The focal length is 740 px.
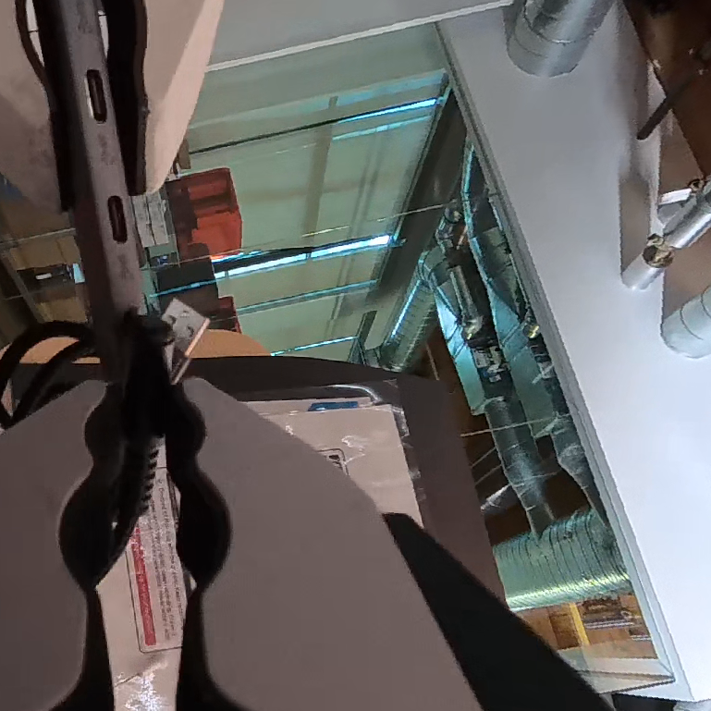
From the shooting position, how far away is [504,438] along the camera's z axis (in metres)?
4.812

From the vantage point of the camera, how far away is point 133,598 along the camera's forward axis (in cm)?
46.5

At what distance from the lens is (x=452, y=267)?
4.926 metres

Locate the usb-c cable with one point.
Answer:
(132,469)

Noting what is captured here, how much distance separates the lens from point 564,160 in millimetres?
3509

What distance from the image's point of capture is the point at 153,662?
1.489ft

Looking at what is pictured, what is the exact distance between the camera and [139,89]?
0.134 metres
